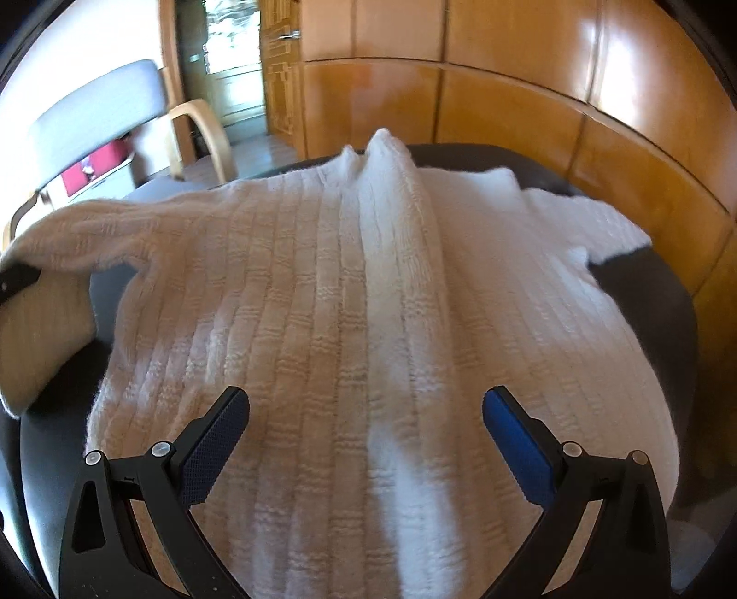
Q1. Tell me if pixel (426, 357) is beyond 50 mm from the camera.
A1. Yes

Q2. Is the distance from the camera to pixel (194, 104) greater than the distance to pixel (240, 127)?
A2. No

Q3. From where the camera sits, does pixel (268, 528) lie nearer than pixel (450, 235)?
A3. Yes

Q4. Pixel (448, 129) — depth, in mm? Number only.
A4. 583

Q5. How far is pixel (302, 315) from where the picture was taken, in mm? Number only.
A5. 144

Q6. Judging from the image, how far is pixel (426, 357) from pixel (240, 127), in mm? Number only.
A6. 3087

